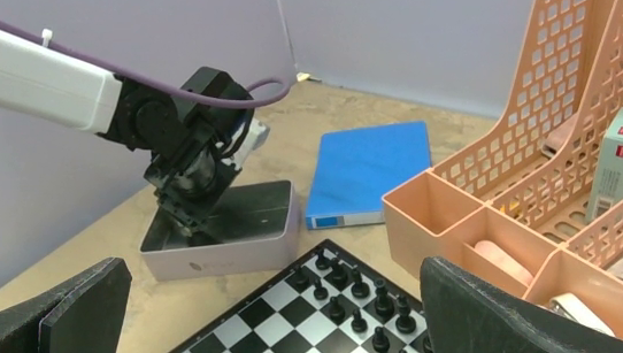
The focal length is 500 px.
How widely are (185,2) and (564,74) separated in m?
0.565

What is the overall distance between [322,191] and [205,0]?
0.407 m

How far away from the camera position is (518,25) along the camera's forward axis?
0.678 m

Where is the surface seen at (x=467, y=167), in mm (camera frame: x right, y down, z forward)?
(174, -9, 580)

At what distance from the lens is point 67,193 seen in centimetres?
74.7

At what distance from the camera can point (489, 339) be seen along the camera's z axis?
0.101 m

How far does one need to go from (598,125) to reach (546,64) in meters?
0.092

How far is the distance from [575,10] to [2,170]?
0.743 m

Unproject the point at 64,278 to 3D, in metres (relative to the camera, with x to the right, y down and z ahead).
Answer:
(-0.344, 0.142, 0.662)

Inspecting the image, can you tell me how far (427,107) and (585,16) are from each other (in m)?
0.271

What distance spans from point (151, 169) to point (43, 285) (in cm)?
30.3

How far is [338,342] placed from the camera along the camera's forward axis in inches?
18.65

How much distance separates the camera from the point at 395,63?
0.852 metres

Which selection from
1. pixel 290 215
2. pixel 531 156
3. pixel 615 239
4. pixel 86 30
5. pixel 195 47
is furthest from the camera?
pixel 195 47

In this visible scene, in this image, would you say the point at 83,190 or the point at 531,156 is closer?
the point at 531,156

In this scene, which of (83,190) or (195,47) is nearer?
(83,190)

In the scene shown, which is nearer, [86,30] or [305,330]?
[305,330]

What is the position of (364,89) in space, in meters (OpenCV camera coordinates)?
(0.095, -0.157, 0.936)

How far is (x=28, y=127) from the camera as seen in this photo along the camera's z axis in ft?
2.243

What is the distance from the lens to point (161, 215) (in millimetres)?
640

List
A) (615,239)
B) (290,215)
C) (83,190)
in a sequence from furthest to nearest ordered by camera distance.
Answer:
1. (83,190)
2. (290,215)
3. (615,239)

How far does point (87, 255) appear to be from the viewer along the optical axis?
2.274ft

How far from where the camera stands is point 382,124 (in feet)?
2.649
